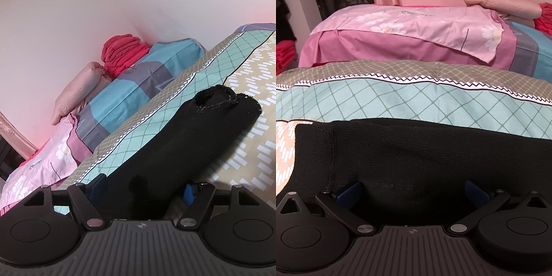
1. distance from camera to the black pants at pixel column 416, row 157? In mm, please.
143 millimetres
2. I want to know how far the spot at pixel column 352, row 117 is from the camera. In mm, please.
188 millimetres
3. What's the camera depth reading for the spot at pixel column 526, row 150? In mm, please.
142 millimetres
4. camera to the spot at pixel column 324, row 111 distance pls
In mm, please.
193 millimetres
